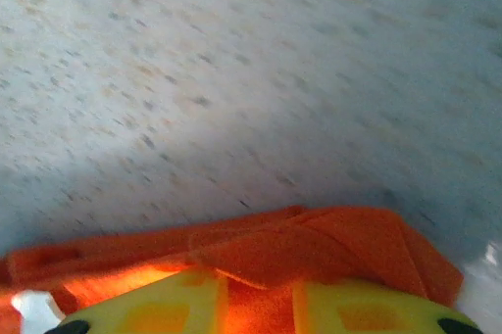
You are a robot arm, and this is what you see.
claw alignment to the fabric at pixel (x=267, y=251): right: 0 cm / up: 1 cm
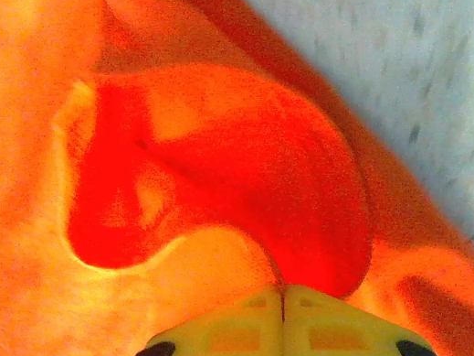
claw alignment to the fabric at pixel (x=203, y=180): left: 3 cm / up: 1 cm
